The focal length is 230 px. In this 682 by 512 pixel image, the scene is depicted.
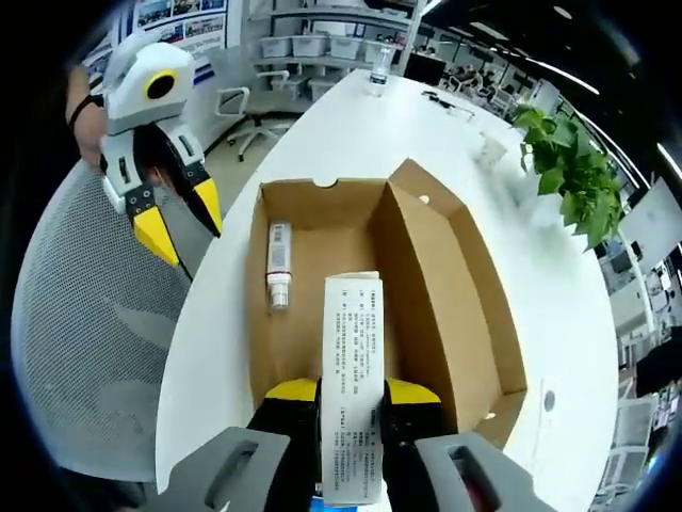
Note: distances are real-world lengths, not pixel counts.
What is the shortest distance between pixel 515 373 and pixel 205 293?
0.417 m

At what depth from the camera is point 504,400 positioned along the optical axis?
0.199 m

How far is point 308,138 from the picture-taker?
429 millimetres

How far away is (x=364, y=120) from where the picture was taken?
0.515 metres

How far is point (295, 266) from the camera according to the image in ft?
0.913

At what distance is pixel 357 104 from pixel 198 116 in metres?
1.479

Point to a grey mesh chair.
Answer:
(96, 352)

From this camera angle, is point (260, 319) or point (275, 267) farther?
point (275, 267)

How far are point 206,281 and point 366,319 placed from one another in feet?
0.811

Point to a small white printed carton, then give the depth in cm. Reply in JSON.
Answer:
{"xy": [352, 320], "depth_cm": 10.0}

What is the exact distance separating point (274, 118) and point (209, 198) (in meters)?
2.176

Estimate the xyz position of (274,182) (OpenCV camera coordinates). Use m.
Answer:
(-0.086, -0.101, 0.227)

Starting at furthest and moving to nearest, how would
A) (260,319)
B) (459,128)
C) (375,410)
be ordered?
(459,128) > (260,319) > (375,410)

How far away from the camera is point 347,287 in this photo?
10.6 cm

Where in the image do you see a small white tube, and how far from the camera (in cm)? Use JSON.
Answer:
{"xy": [278, 265], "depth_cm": 24.7}

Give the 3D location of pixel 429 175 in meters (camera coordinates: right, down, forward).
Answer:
(0.102, -0.127, 0.261)

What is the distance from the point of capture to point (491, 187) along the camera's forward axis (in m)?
0.467

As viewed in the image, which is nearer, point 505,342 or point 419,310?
point 419,310

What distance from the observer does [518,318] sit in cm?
30.0

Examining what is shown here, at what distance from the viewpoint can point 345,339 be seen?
0.096 meters
